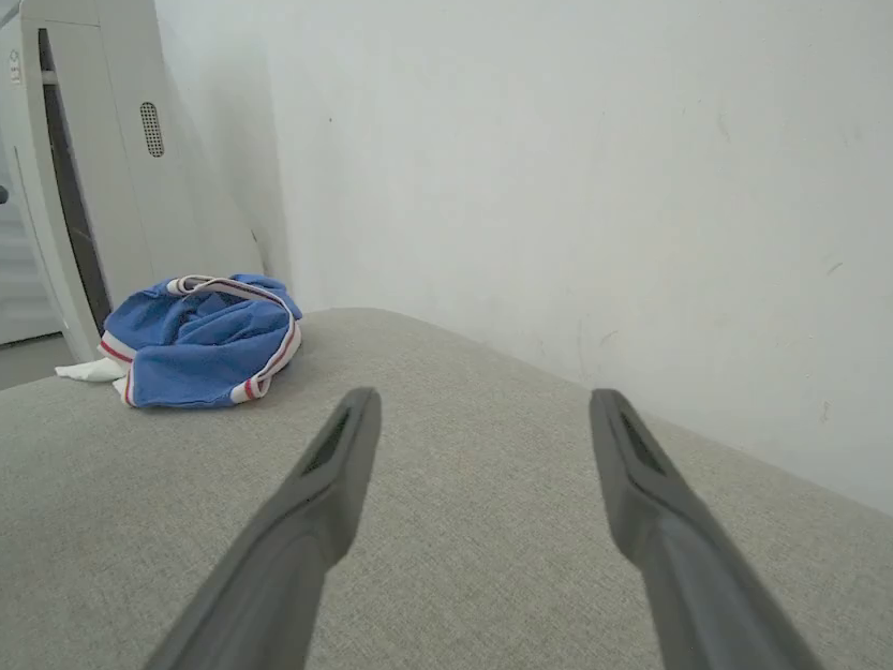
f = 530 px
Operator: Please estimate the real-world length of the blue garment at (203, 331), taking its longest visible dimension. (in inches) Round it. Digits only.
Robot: 6
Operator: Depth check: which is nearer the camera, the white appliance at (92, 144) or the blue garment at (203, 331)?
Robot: blue garment
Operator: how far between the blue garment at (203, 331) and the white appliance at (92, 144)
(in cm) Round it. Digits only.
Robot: 64
